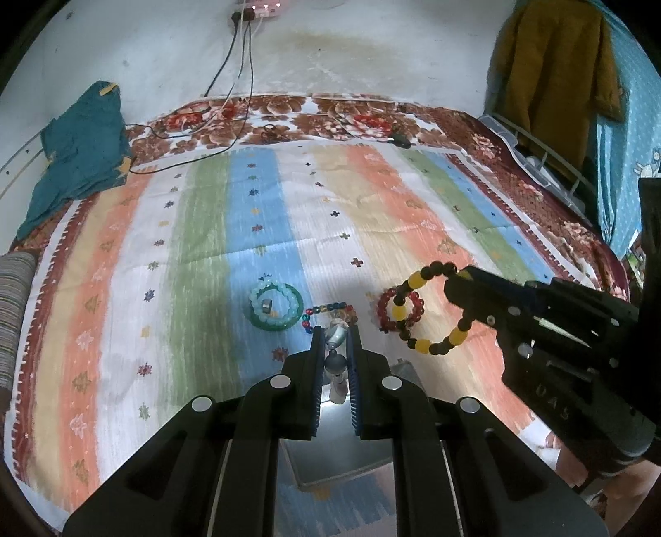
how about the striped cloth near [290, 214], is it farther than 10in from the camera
Yes
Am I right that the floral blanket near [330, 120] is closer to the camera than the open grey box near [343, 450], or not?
No
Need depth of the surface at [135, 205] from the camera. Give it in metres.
Close to 0.424m.
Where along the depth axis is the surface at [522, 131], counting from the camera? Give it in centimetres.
Approximately 81.3cm.
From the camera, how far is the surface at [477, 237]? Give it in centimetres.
Roughly 49.8cm from the viewpoint.
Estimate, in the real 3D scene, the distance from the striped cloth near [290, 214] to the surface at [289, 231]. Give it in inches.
Around 1.9in, point to point.
